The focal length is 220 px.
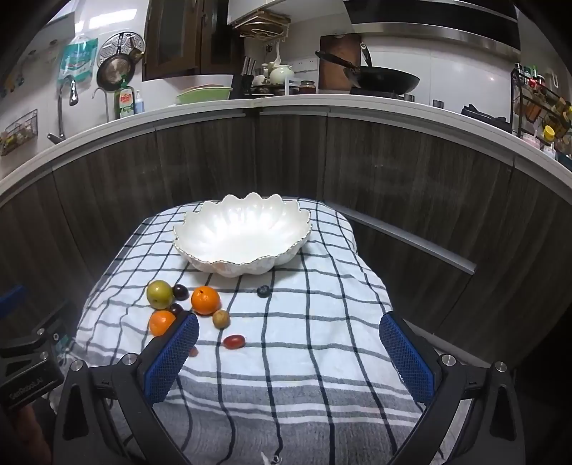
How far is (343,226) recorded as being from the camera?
0.544m

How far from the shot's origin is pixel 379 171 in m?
0.598

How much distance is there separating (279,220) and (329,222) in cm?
12.8

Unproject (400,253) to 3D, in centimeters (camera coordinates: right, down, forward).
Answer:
(36.5, 2.1, 65.5)

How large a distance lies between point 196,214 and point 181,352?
45.0 centimetres

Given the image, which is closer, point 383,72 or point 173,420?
point 173,420

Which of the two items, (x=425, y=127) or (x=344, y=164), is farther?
(x=344, y=164)

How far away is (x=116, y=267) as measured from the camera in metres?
0.390

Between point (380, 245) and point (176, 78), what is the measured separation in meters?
1.393

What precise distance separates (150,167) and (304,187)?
58.6 cm

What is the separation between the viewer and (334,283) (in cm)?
37.2

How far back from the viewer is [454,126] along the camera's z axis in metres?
0.356

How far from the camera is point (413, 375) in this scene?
0.066m

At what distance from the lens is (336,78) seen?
0.969 m

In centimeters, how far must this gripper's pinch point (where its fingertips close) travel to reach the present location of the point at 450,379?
9.7

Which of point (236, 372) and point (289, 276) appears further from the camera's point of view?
point (289, 276)

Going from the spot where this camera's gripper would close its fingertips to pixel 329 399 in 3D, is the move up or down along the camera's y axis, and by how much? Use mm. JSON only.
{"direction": "down", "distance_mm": 136}

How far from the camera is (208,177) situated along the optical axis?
0.824 meters

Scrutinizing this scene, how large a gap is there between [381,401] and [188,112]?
90.8cm

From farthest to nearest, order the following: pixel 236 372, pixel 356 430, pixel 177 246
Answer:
pixel 177 246
pixel 236 372
pixel 356 430

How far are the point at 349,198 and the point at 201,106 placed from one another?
635 millimetres

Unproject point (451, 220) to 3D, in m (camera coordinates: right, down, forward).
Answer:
(0.455, -0.073, 0.492)

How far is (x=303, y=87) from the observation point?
3.471 ft

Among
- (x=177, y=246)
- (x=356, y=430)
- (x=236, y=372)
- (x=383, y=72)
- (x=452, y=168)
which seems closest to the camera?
(x=356, y=430)

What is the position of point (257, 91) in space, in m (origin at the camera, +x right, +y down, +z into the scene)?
(-0.208, -1.026, 1.174)

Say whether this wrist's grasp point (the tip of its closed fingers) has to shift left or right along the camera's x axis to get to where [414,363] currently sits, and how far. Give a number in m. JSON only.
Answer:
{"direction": "right", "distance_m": 0.048}

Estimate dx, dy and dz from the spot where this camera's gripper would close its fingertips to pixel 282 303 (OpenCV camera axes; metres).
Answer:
(-0.011, 0.053, 0.211)
